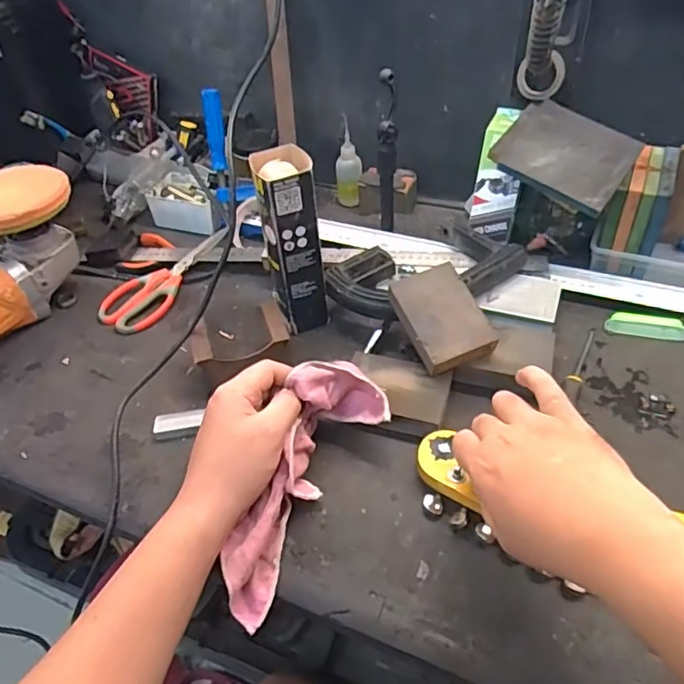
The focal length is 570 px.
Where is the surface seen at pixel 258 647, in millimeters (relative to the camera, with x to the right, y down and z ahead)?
(-111, 409, 757)

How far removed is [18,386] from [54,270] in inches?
5.78

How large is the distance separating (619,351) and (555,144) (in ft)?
0.761

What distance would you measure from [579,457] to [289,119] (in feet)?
1.911

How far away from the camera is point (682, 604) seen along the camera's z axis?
11.03 inches

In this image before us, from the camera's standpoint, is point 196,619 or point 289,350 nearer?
point 289,350

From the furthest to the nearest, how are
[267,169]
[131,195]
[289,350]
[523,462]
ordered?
[131,195] > [289,350] > [267,169] > [523,462]

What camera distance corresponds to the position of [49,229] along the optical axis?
0.685 metres

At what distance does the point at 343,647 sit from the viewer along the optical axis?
29.35 inches

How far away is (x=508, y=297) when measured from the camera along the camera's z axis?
0.632 m

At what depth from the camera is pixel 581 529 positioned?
324 mm

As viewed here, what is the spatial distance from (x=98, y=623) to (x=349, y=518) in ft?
0.662

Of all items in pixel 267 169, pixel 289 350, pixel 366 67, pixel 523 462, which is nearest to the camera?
pixel 523 462

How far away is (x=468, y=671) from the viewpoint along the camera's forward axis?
0.393m

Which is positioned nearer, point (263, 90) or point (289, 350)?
point (289, 350)

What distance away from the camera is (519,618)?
1.364ft

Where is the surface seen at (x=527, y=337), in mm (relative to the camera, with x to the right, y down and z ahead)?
(190, -4, 580)

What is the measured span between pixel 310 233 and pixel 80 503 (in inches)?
13.12

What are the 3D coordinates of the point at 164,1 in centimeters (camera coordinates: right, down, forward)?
(-24.7, -47.3, 78.6)

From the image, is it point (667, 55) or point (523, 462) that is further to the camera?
point (667, 55)

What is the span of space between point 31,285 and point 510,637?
614 mm

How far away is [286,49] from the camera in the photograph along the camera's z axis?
0.709 m

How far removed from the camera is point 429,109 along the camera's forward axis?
0.750 meters
